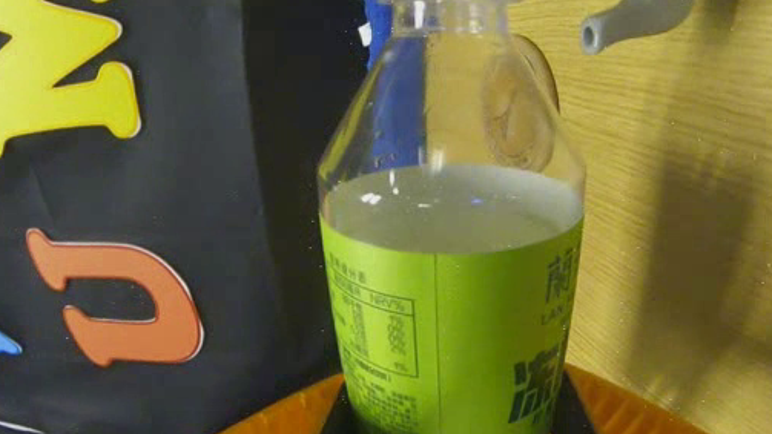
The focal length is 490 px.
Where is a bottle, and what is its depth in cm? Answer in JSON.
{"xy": [450, 170], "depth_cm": 8.9}
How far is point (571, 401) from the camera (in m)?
0.119
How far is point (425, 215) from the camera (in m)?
0.087
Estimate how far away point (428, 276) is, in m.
0.087
